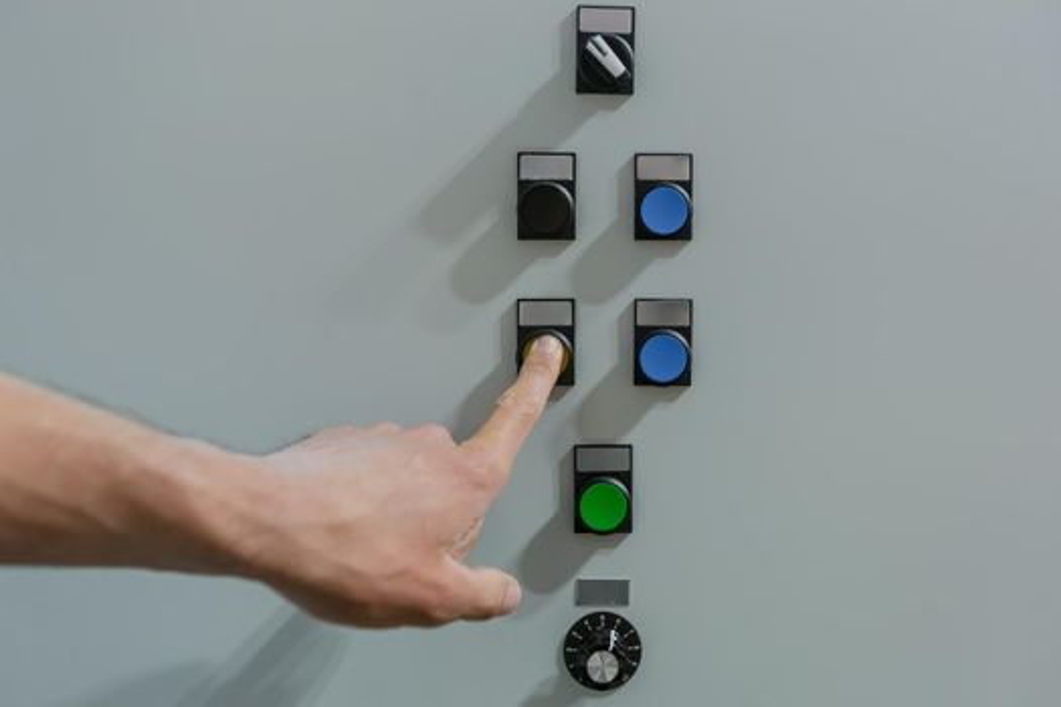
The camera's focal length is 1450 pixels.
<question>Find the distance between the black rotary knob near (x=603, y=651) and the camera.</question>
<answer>roughly 30.0 inches</answer>
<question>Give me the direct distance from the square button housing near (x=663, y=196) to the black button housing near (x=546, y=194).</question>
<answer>roughly 2.4 inches</answer>
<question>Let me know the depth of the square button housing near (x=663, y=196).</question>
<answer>roughly 29.4 inches</answer>
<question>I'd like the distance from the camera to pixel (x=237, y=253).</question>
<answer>roughly 29.3 inches</answer>
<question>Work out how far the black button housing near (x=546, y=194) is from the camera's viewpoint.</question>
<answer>roughly 29.2 inches</answer>
